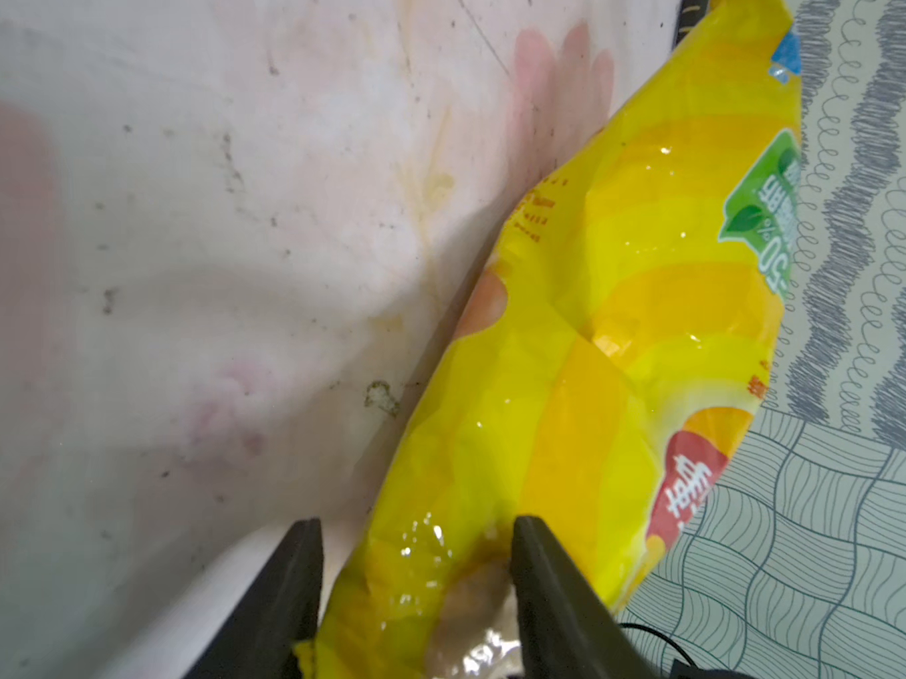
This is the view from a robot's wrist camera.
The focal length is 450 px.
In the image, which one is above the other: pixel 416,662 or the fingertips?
The fingertips

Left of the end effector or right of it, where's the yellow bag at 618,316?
Right

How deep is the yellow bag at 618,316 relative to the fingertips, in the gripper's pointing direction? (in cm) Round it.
4 centimetres

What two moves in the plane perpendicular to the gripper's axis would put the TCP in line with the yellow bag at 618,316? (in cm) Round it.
Right: 5 centimetres, up: 3 centimetres

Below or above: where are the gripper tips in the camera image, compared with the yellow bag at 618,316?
Below

